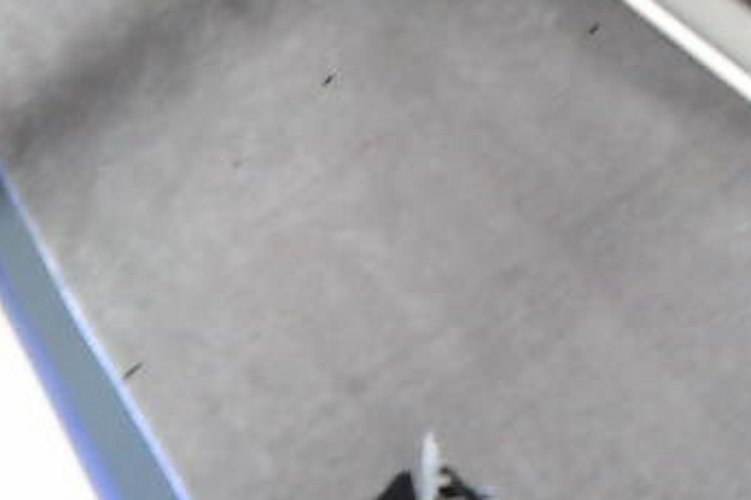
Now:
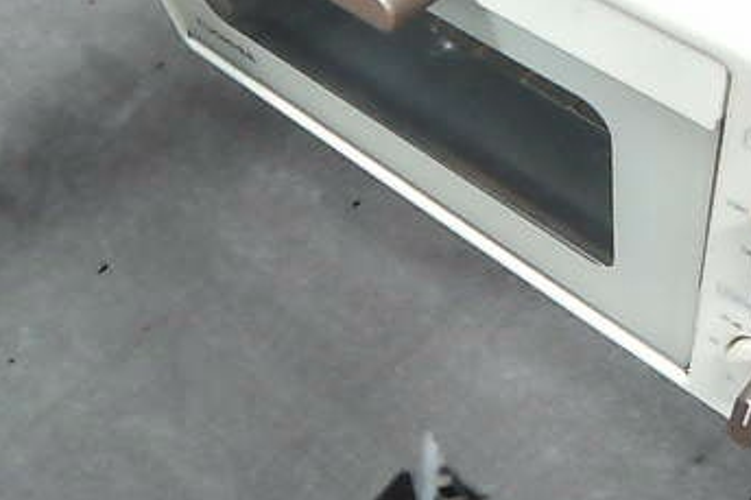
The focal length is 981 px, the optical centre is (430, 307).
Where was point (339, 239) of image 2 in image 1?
[571, 66]
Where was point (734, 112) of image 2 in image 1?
out of view
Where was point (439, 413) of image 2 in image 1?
[661, 260]
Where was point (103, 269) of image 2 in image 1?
[329, 80]
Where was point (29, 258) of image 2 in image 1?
[257, 64]
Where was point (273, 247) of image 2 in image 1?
[501, 70]
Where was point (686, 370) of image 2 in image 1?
out of view
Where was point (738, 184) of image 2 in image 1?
out of view
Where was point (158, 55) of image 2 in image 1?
out of view
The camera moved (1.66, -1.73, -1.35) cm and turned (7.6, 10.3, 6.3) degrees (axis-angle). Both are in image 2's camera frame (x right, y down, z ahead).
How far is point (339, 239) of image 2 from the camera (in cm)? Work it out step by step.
Same point in image 1: (571, 66)
Lens distortion: small
Corrected for the turn = (571, 66) rotated by (-7.6, -10.3, -6.3) degrees = (373, 198)
Shift in y = 198 - 239 = -41 px
Pixels from centre = 198 - 307 = -109 px
Depth = (focal length * move down - pixels from centre * move ahead) / shift = (981 * (-1.73) - (-109) * (-1.35)) / (-41) = (-1697.13 - 147.15) / (-41) = -1844.28 / (-41) = 45.0 cm
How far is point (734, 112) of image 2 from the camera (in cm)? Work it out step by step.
Same point in image 1: out of view, so can't triangulate
Depth ≈ 22.5 cm
